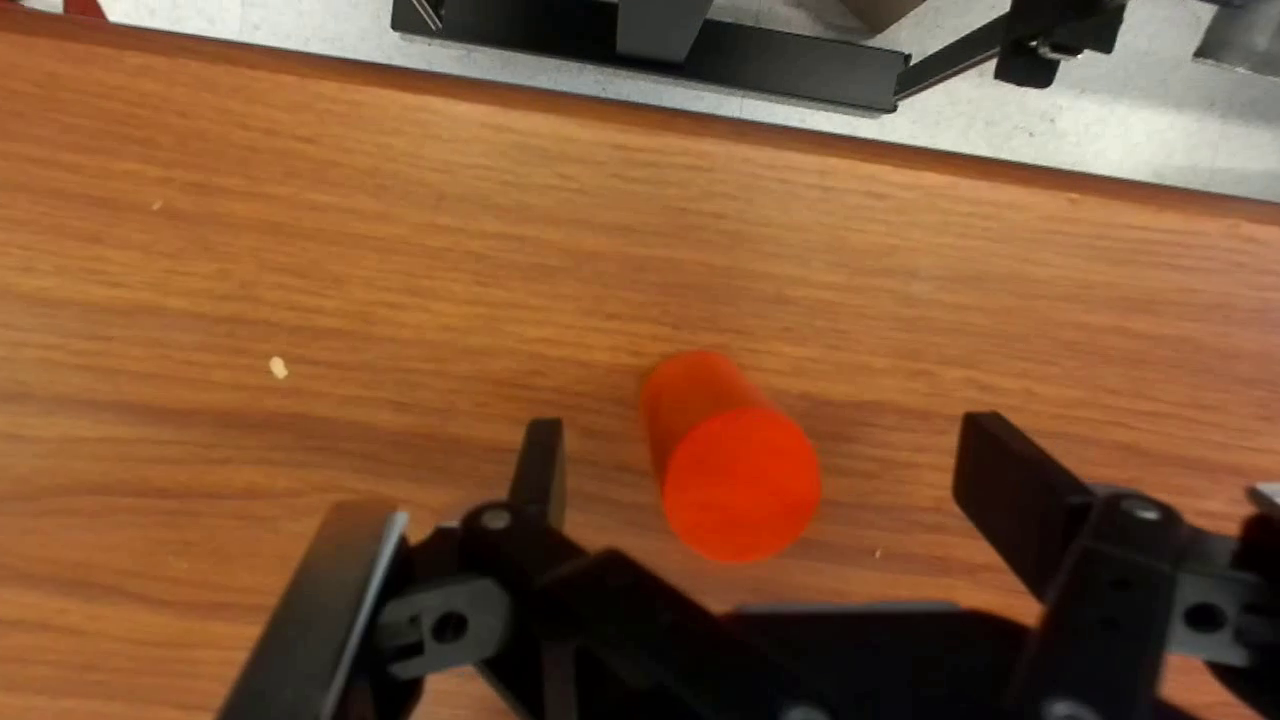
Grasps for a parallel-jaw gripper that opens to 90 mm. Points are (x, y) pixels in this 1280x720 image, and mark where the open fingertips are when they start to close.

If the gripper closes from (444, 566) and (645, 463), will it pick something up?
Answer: No

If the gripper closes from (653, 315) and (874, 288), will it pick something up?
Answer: No

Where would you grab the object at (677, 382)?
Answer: [[612, 488], [819, 386]]

